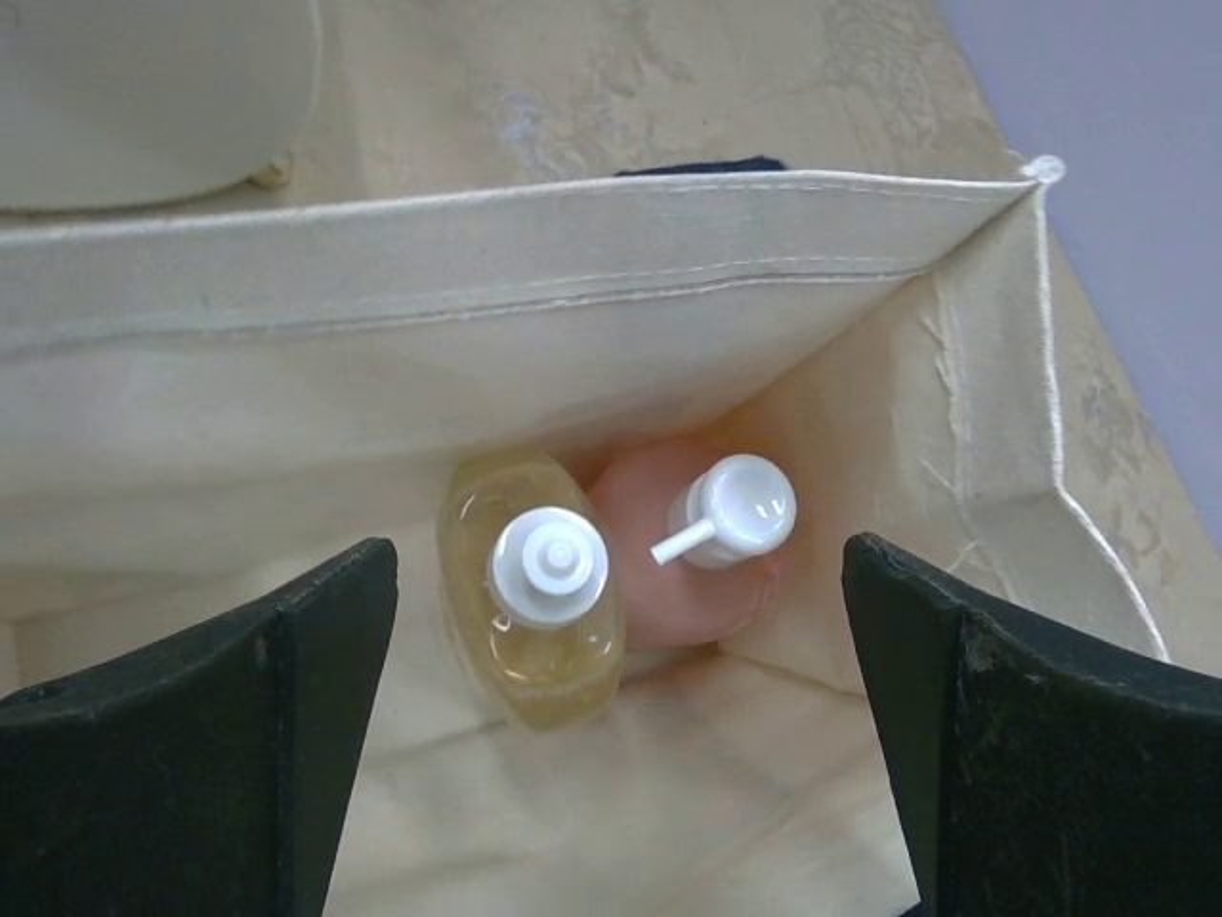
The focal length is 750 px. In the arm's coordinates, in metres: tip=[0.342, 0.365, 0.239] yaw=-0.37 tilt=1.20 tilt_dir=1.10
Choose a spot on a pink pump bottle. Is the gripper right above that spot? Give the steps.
Pink pump bottle: at (697, 520)
Spot straight below the gripper: (581, 576)
Error right in the picture ~ 0.041 m
Error up in the picture ~ 0.024 m
Picture right, in the arm's axes = (cos(yaw), sin(yaw)) = (cos(-0.37), sin(-0.37)) = (0.932, -0.362)
Picture up, in the arm's axes = (-sin(yaw), cos(yaw)) = (0.362, 0.932)
Move = error right * picture right + error up * picture up = 0.041 * (0.932, -0.362) + 0.024 * (0.362, 0.932) = (0.047, 0.008) m
Goal = tip + move = (0.342, 0.365) + (0.047, 0.008) = (0.389, 0.373) m
Distance to move = sqrt(0.047**2 + 0.008**2) = 0.048 m
Lined up (within 0.02 m)? 0.048 >= 0.02, so no
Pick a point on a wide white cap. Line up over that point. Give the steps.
Wide white cap: at (548, 568)
Spot straight below the gripper: (581, 576)
Error right in the picture ~ -0.008 m
Error up in the picture ~ 0.002 m
Picture right, in the arm's axes = (cos(yaw), sin(yaw)) = (cos(-0.37), sin(-0.37)) = (0.932, -0.362)
Picture up, in the arm's axes = (-sin(yaw), cos(yaw)) = (0.362, 0.932)
Move = error right * picture right + error up * picture up = -0.008 * (0.932, -0.362) + 0.002 * (0.362, 0.932) = (-0.007, 0.005) m
Goal = tip + move = (0.342, 0.365) + (-0.007, 0.005) = (0.335, 0.370) m
Distance to move = sqrt((-0.007)**2 + 0.005**2) = 0.009 m
Lined up before moving (within 0.02 m)? 0.009 < 0.02, so yes
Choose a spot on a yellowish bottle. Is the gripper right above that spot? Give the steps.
Yellowish bottle: at (537, 619)
Spot straight below the gripper: (581, 576)
Error right in the picture ~ -0.009 m
Error up in the picture ~ -0.010 m
Picture right, in the arm's axes = (cos(yaw), sin(yaw)) = (cos(-0.37), sin(-0.37)) = (0.932, -0.362)
Picture up, in the arm's axes = (-sin(yaw), cos(yaw)) = (0.362, 0.932)
Move = error right * picture right + error up * picture up = -0.009 * (0.932, -0.362) + (-0.010) * (0.362, 0.932) = (-0.012, -0.006) m
Goal = tip + move = (0.342, 0.365) + (-0.012, -0.006) = (0.330, 0.359) m
Distance to move = sqrt((-0.012)**2 + (-0.006)**2) = 0.013 m
Lined up (within 0.02 m)? 0.013 < 0.02, so yes
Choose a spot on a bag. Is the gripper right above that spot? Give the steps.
Bag: at (243, 392)
Spot straight below the gripper: (581, 576)
Error right in the picture ~ -0.080 m
Error up in the picture ~ 0.038 m
Picture right, in the arm's axes = (cos(yaw), sin(yaw)) = (cos(-0.37), sin(-0.37)) = (0.932, -0.362)
Picture up, in the arm's axes = (-sin(yaw), cos(yaw)) = (0.362, 0.932)
Move = error right * picture right + error up * picture up = -0.080 * (0.932, -0.362) + 0.038 * (0.362, 0.932) = (-0.061, 0.064) m
Goal = tip + move = (0.342, 0.365) + (-0.061, 0.064) = (0.281, 0.429) m
Distance to move = sqrt((-0.061)**2 + 0.064**2) = 0.088 m
Lined up (within 0.02 m)? 0.088 >= 0.02, so no
